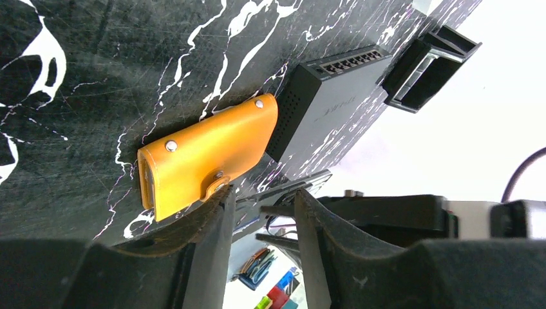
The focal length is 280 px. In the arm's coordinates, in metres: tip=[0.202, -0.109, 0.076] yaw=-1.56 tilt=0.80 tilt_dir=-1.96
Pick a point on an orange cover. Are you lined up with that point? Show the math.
Orange cover: pixel (221, 145)
Going straight down, the gripper lands at: (190, 115)
Error right in the image ≈ 0.006 m
Error up in the image ≈ -0.026 m
Image right, in the arm's axes = (cos(yaw), sin(yaw)) = (cos(-1.56), sin(-1.56)) = (0.011, -1.000)
Image up, in the arm's axes = (-sin(yaw), cos(yaw)) = (1.000, 0.011)
Move = error right * image right + error up * image up = 0.006 * (0.011, -1.000) + (-0.026) * (1.000, 0.011) = (-0.026, -0.006) m
New position = tip + move = (0.202, -0.109) + (-0.026, -0.006) = (0.176, -0.115) m
Distance to move = sqrt((-0.026)^2 + (-0.006)^2) = 0.027 m
Lined up (within 0.02 m)? 0.027 >= 0.02, so no
